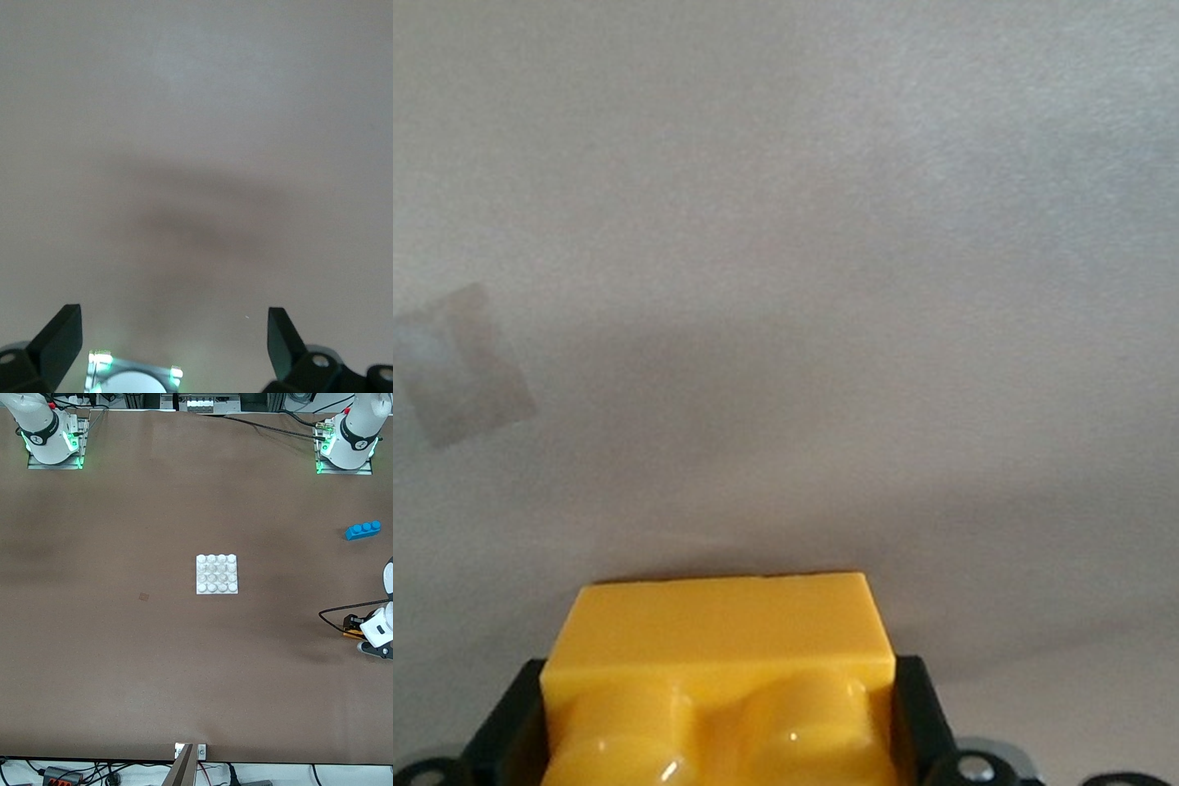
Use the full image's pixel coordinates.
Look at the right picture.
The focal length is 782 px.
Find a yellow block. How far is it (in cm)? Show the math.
Pixel: (719, 660)
Opposite edges: (548, 725), (888, 718)
Apparent size = sqrt((888 - 548)^2 + (725 - 718)^2) = 340 px
Real size: about 6.0 cm
Distance = focal length * real size / apparent size = 782 * 6.0 / 340 = 13.8 cm
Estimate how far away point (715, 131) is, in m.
0.16
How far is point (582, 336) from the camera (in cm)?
16.5
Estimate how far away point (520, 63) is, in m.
0.16
